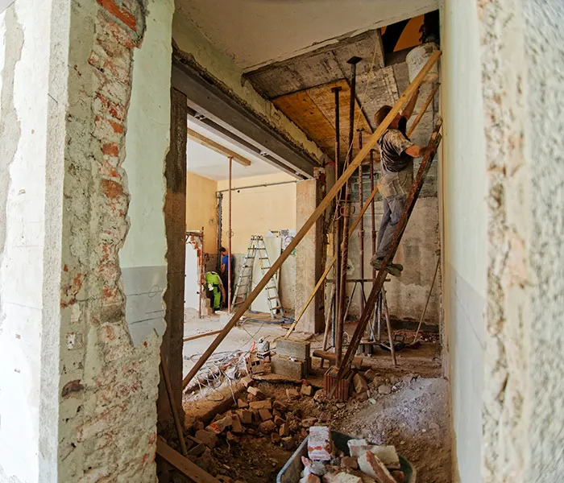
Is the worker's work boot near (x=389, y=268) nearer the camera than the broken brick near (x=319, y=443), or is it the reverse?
The broken brick.
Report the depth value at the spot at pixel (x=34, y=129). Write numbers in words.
One hundred forty-six centimetres.
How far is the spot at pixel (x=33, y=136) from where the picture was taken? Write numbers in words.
One hundred forty-six centimetres.
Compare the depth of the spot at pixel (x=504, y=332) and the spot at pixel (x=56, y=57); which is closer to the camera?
The spot at pixel (x=504, y=332).
